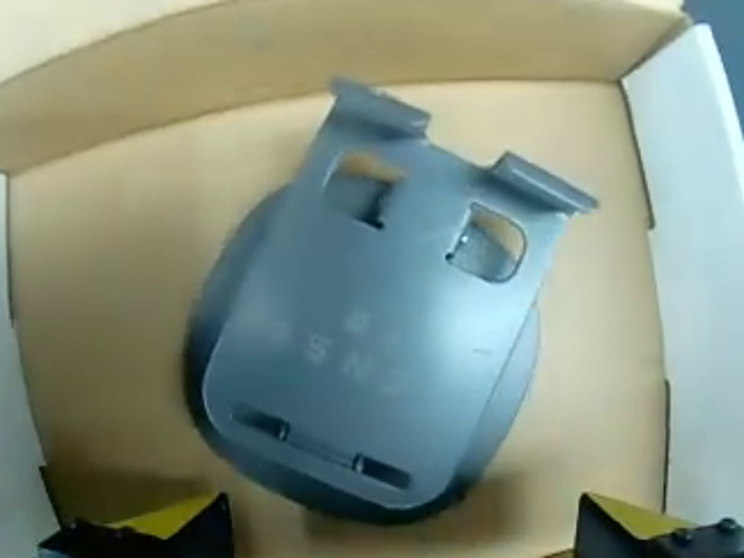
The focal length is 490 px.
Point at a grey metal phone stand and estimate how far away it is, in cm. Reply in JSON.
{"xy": [363, 336], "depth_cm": 10.2}
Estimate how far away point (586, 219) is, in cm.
12.6
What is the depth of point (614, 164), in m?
0.125
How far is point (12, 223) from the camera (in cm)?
11.3
